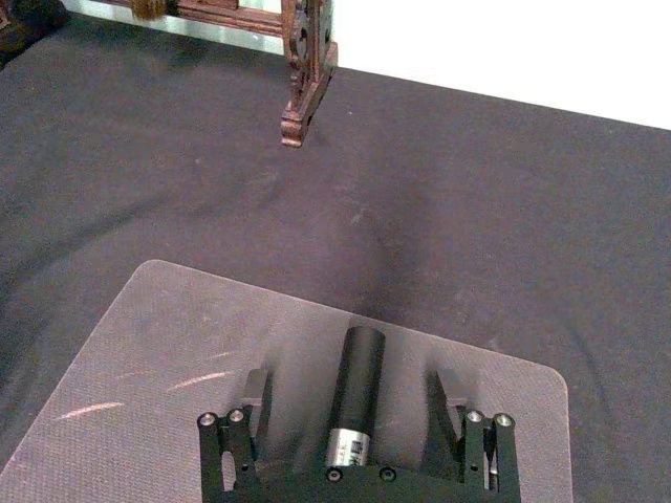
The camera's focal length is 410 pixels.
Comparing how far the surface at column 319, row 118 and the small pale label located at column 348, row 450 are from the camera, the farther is the surface at column 319, row 118.
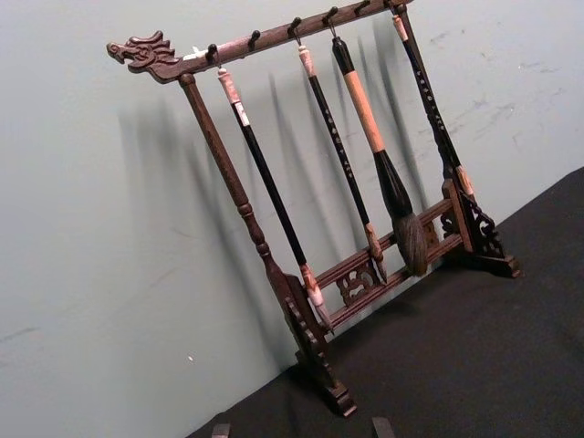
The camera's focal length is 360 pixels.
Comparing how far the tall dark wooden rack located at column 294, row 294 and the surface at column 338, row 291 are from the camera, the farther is the surface at column 338, row 291.
